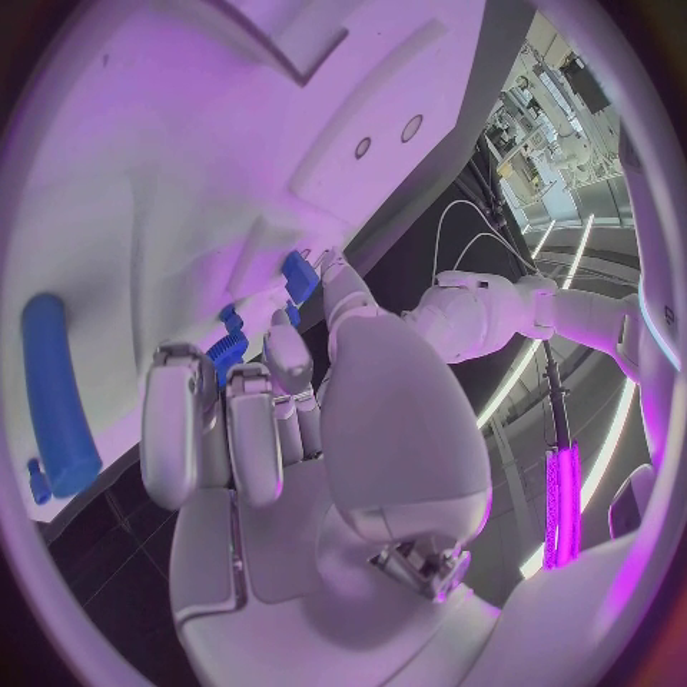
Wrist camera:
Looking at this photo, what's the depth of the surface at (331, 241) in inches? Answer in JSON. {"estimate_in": 6.9}
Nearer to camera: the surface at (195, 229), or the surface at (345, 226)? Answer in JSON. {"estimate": "surface at (195, 229)"}
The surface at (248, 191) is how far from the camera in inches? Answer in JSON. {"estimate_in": 2.8}
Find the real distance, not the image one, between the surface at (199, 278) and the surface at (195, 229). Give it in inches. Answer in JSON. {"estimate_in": 1.1}
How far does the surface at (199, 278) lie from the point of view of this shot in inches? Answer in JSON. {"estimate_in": 3.4}
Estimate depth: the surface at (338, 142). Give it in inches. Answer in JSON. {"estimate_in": 3.0}
